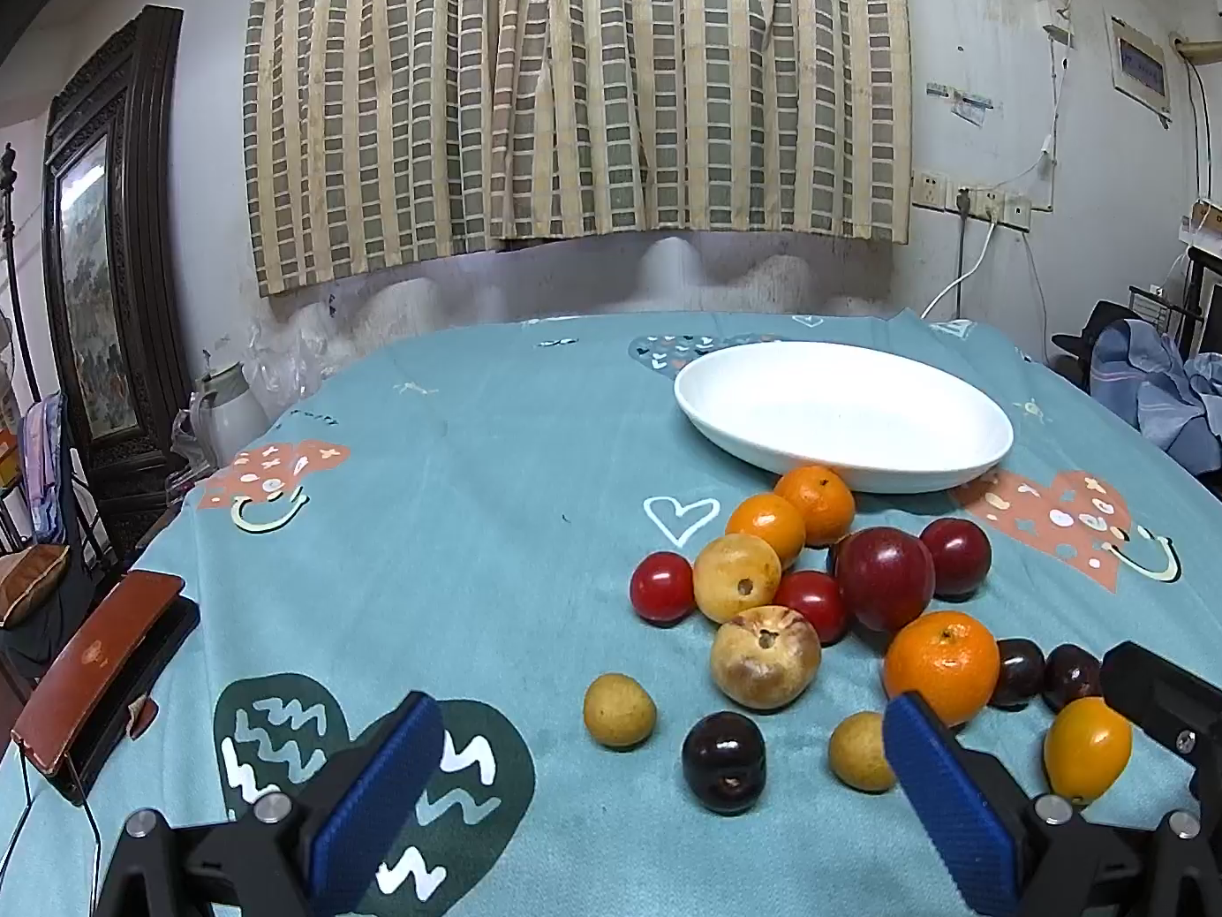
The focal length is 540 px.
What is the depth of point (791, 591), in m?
0.22
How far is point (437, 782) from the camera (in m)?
0.17
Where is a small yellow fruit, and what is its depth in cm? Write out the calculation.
Pixel: (619, 714)
Edges: (593, 736), (642, 687)
Size in pixels = √((642 - 593)² + (736 - 687)²) = 69 px
Physical size ≈ 2.4 cm
Depth = focal length × physical size / size in pixels = 540 × 2.4 / 69 = 18.8 cm
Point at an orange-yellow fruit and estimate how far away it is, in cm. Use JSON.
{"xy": [943, 658], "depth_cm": 17.1}
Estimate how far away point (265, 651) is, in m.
0.21
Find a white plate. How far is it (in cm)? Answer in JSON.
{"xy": [889, 423], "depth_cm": 40.2}
